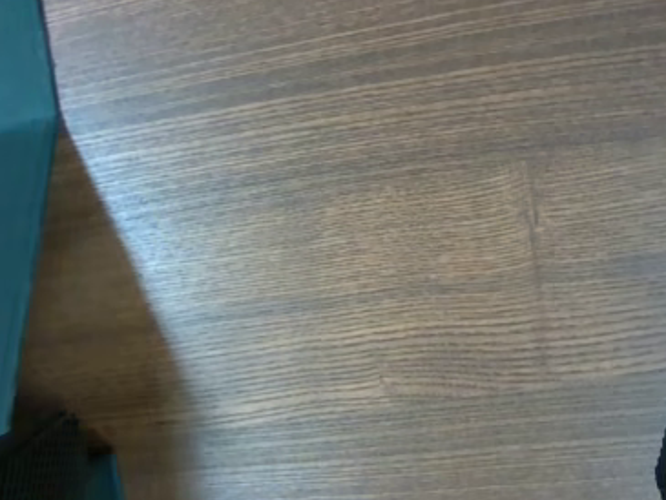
In this picture, how far from the camera is the point at column 199, row 488?
A. 11.7 inches
B. 7.7 inches
C. 18.0 inches
D. 5.0 inches
Answer:
A
whats closer to the camera the point at column 641, row 156 or the point at column 130, row 106
A. the point at column 641, row 156
B. the point at column 130, row 106
Answer:
A
The point at column 143, row 88 is how far from the point at column 130, row 106?
Answer:
0.4 inches
How far is the point at column 258, row 99 from me, looking through this camera?
A. 11.0 inches
B. 15.5 inches
C. 5.6 inches
D. 7.8 inches
Answer:
A
What depth would a depth sensor at the camera report for the point at column 150, row 429?
A. 21.9 inches
B. 11.8 inches
Answer:
B
